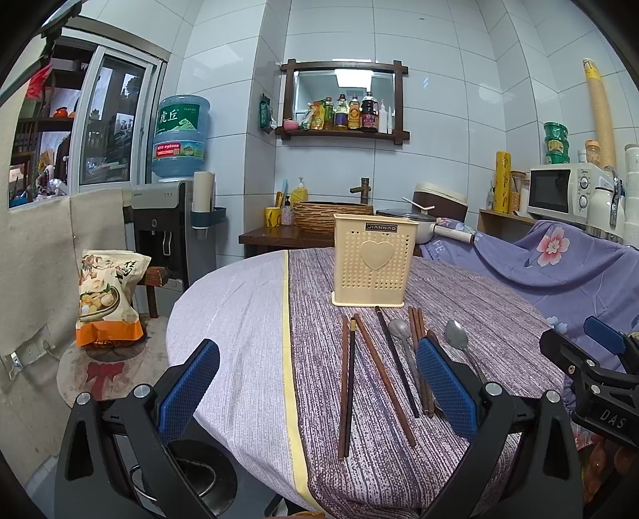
(1) Checking: how far is the point at <333, 170> from my camera right now?
(A) 1348 mm (B) 4623 mm (C) 8562 mm (D) 2496 mm
Solution: (A) 1348 mm
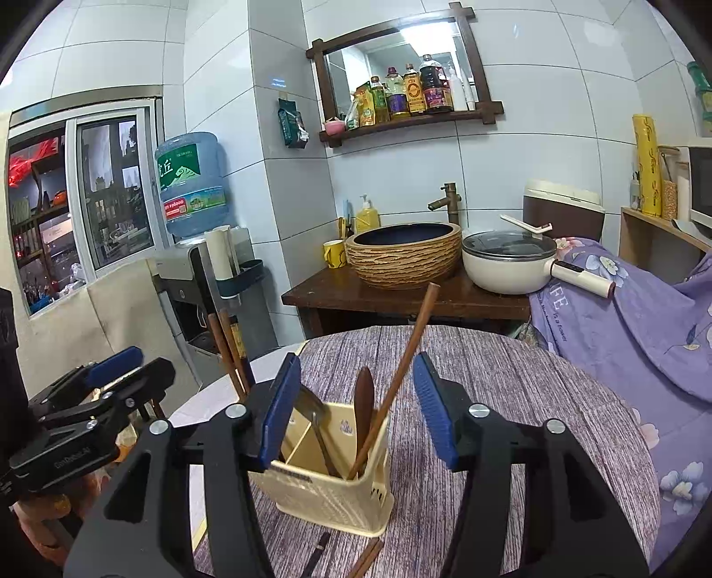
(2) Checking: how far is the point at <522, 227> from my camera right now?
(A) 437 mm (B) 624 mm (C) 306 mm (D) 891 mm
Solution: (B) 624 mm
